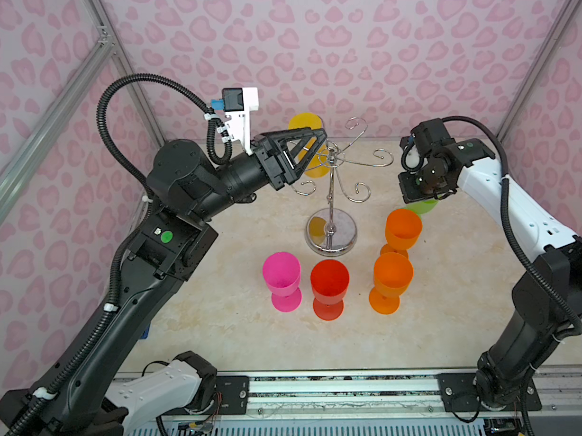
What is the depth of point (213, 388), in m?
0.68
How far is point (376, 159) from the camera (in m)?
0.76
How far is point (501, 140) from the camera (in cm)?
124.5
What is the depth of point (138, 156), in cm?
112.5
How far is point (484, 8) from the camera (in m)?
0.92
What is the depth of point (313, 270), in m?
0.76
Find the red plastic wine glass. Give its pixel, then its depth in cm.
(330, 279), 76.1 cm
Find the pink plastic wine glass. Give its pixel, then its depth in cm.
(282, 272), 79.3 cm
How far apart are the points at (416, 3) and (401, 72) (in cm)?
20.3
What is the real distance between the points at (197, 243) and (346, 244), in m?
0.59
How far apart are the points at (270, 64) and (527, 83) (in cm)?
77.4
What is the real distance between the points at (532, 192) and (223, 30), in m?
1.04
